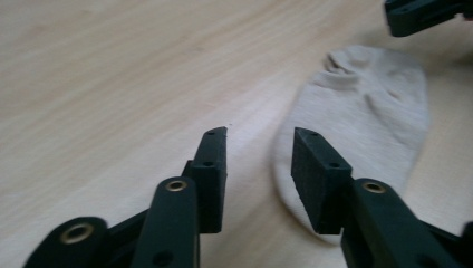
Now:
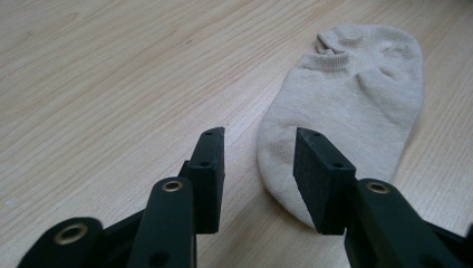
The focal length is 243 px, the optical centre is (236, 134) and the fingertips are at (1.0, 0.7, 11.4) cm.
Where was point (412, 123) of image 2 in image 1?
[418, 144]
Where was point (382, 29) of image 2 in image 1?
[388, 53]
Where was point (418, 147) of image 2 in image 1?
[425, 168]
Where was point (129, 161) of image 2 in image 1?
[136, 162]
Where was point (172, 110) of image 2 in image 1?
[180, 115]
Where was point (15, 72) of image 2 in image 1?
[23, 64]
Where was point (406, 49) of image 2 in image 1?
[410, 74]
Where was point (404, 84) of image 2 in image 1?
[410, 106]
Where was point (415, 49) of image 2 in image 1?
[418, 74]
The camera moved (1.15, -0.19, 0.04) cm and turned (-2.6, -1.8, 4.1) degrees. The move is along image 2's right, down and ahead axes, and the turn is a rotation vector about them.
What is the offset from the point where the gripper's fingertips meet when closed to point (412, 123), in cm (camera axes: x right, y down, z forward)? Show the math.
Match in image 1: (418, 144)
Lens distortion: small
With the camera's turn undone = (418, 144) rotated by (2.6, 1.8, -4.1) degrees = (430, 119)
Disparity in x = 430 − 412 = 18 px
Pixels from centre = 430 − 236 = 194 px
Depth = (focal length × move right − pixels from centre × move ahead) ÷ disparity = (243 × 1.15 − 194 × 0.04) ÷ 18 = (279.45 − 7.76) ÷ 18 = 271.69 ÷ 18 = 15.1 cm
Right of the camera = (x − centre x) × depth ÷ focal length = (412 − 236) × 15.1 ÷ 243 = 10.9 cm
Down from the camera = (y − centre y) × depth ÷ focal length = (123 − 134) × 15.1 ÷ 243 = -0.7 cm
Offset = (right, down, depth) − fingertips = (10.9, -0.7, 15.1) − (1.0, 0.7, 11.4) = (9.9, -1.4, 3.7) cm
Would closing now pinch that exact spot? no
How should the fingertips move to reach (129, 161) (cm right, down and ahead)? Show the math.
Match in image 1: (136, 162)
Lens distortion: small
With the camera's turn undone = (136, 162) rotated by (2.6, 1.8, -4.1) degrees = (147, 157)
Disparity in x = 147 − 129 = 18 px
Pixels from centre = 147 − 236 = -89 px
Depth = (focal length × move right − pixels from centre × move ahead) ÷ disparity = (243 × 1.15 − (-89) × 0.04) ÷ 18 = (279.45 − (-3.56)) ÷ 18 = 283.01 ÷ 18 = 15.7 cm
Right of the camera = (x − centre x) × depth ÷ focal length = (129 − 236) × 15.7 ÷ 243 = -6.9 cm
Down from the camera = (y − centre y) × depth ÷ focal length = (161 − 134) × 15.7 ÷ 243 = 1.7 cm
Offset = (right, down, depth) − fingertips = (-6.9, 1.7, 15.7) − (1.0, 0.7, 11.4) = (-7.9, 1.0, 4.3) cm
Would closing now pinch that exact spot? no
